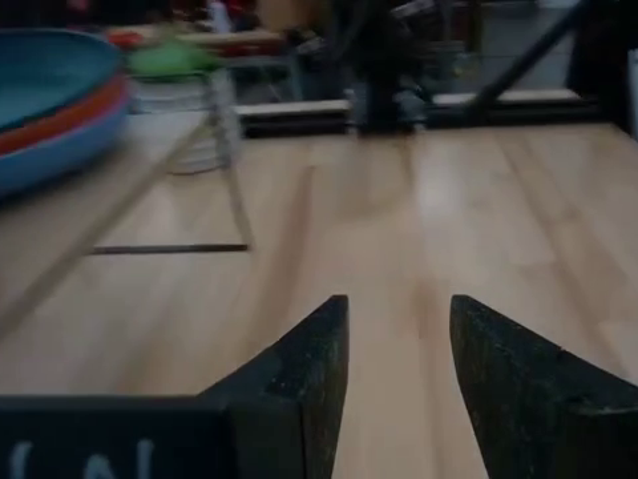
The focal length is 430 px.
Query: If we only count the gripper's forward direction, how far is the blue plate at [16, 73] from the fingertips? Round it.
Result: 26 centimetres
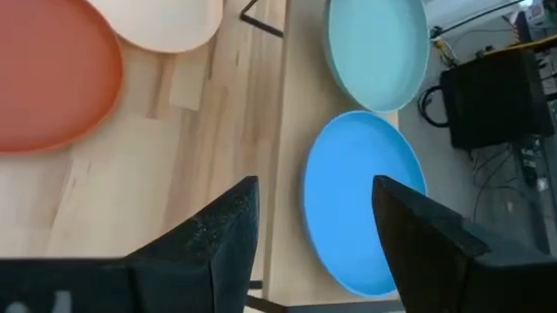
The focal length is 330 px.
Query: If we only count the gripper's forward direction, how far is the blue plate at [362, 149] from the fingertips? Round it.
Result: 26 centimetres
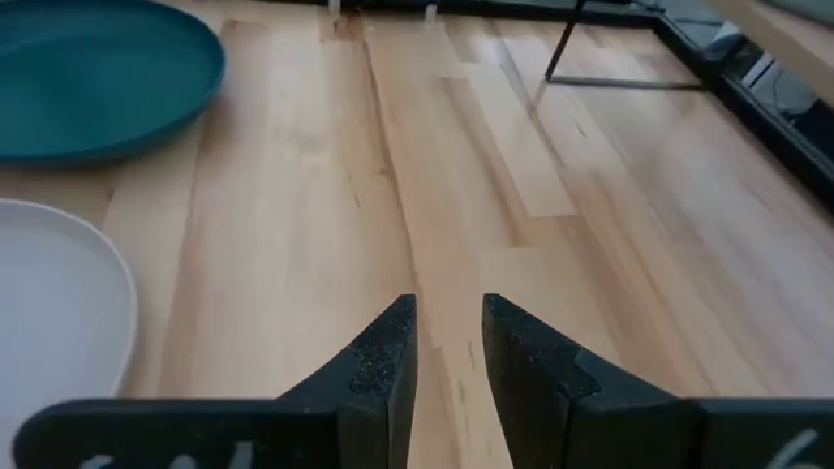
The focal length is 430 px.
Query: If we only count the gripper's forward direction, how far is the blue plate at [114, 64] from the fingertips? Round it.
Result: 27 centimetres
